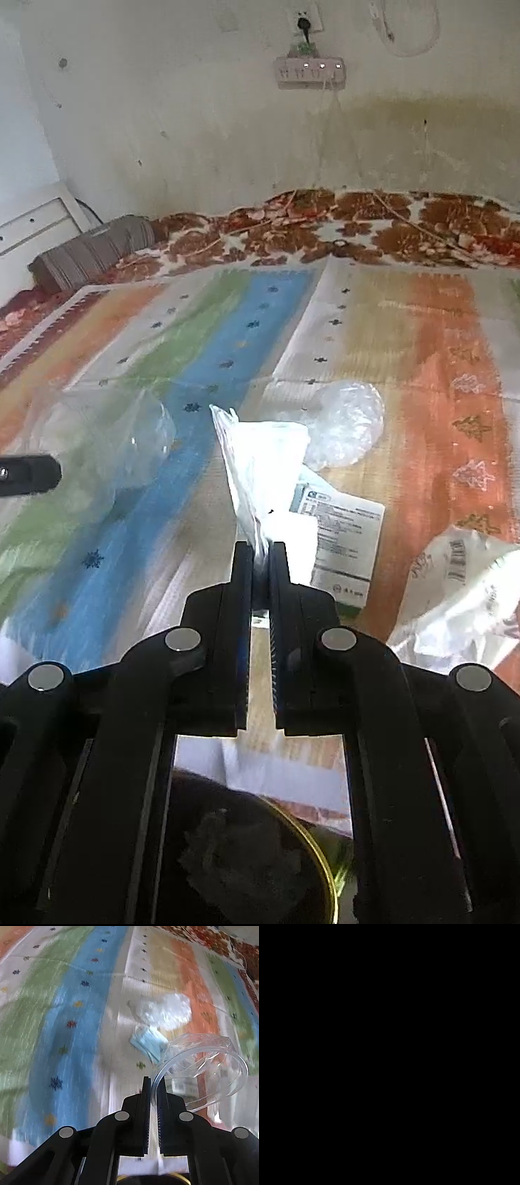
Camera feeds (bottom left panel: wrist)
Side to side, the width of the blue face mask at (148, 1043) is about 0.077 meters.
